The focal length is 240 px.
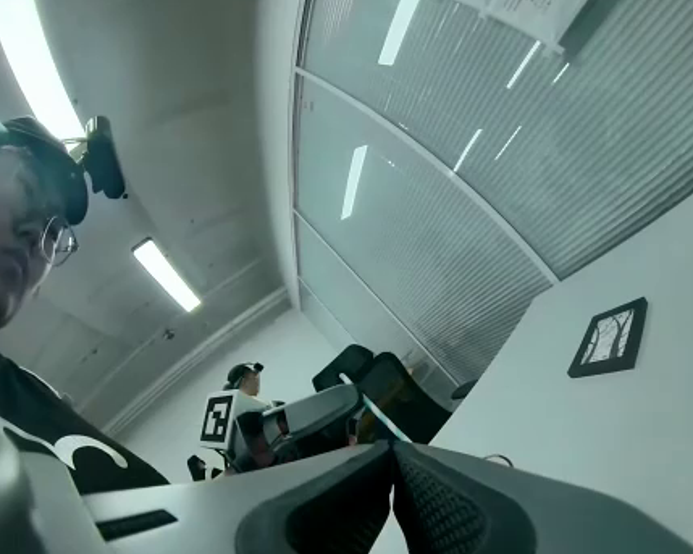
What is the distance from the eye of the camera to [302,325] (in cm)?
398.5

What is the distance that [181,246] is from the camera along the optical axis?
9.869 feet

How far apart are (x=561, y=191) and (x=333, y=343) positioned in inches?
137.29

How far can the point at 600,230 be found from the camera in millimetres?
508

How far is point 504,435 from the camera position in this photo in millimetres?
298

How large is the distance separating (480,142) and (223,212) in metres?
3.150

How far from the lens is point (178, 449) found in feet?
9.192

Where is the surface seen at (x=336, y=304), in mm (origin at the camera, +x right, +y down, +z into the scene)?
(-109, 295, 2662)

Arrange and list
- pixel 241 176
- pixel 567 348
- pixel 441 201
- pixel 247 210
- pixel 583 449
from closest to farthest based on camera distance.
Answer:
1. pixel 583 449
2. pixel 567 348
3. pixel 441 201
4. pixel 241 176
5. pixel 247 210

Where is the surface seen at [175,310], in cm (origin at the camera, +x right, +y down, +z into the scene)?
(-237.6, 38.1, 311.8)

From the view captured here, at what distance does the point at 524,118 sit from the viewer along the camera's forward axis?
1.865ft

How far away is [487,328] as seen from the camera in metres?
1.082

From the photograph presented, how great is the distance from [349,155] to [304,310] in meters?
3.027

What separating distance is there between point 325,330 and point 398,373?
255.3 centimetres

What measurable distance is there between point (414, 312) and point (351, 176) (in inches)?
36.04

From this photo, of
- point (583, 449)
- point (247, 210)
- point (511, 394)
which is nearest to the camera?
point (583, 449)

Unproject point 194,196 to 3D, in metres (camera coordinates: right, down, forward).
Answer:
(-1.765, -0.970, 2.711)

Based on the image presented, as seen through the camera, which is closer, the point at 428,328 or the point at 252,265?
the point at 428,328

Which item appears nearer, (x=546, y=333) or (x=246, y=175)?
(x=546, y=333)

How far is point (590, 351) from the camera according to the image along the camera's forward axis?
0.855 ft

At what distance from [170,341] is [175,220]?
5.786ft

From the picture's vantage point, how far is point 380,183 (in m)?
1.215

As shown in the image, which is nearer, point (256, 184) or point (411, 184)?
point (411, 184)
